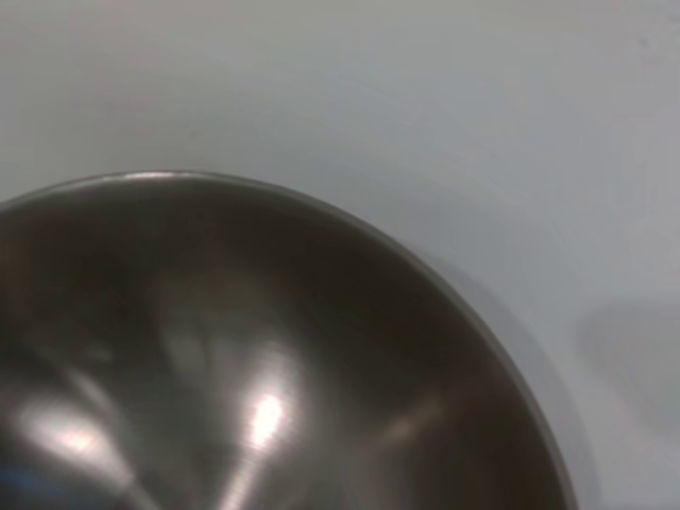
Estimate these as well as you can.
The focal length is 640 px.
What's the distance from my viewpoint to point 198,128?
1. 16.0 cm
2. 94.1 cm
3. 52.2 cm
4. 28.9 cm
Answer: 4. 28.9 cm
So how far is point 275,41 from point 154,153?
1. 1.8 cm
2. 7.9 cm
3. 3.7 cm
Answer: 2. 7.9 cm
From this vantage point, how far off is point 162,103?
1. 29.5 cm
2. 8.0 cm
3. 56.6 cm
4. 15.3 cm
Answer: 1. 29.5 cm
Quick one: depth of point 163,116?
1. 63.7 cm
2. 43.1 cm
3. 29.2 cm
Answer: 3. 29.2 cm
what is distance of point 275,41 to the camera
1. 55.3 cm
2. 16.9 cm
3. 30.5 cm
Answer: 3. 30.5 cm
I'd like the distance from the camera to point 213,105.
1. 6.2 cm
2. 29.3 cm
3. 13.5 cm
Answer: 2. 29.3 cm
